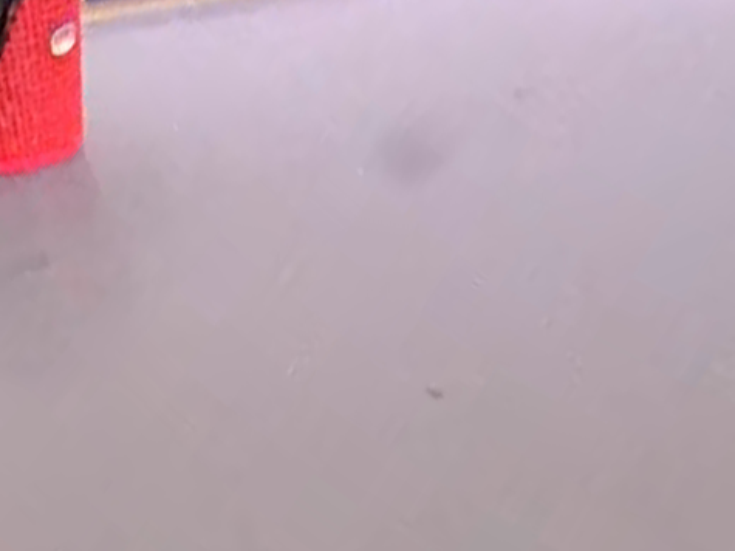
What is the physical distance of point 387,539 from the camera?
5.999 feet

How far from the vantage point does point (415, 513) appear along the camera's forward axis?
1798 mm

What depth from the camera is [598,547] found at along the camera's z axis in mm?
1429

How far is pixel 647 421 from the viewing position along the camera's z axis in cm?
127.3

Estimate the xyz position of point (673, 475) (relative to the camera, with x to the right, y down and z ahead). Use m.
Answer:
(0.301, 0.199, 1.182)

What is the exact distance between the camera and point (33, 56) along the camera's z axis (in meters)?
1.372

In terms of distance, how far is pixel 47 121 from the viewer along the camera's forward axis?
4.605ft

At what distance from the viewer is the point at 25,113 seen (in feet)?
4.593

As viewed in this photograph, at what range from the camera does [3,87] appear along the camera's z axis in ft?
4.551

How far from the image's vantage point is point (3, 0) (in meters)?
1.317
